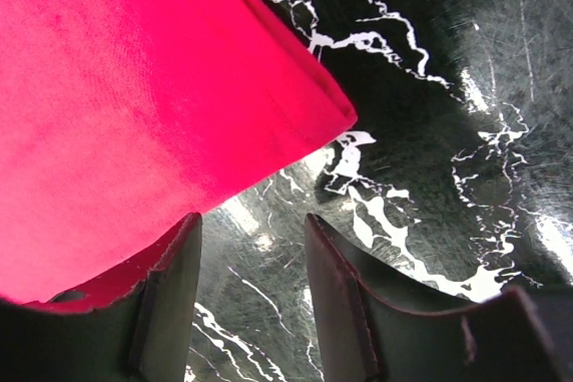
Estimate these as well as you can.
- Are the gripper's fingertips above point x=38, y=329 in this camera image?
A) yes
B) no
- A) yes
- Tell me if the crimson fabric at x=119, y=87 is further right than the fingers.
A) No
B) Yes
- A) No
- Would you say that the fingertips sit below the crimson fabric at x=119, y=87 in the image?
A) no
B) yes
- B) yes
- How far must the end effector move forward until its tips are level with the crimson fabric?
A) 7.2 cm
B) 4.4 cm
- B) 4.4 cm
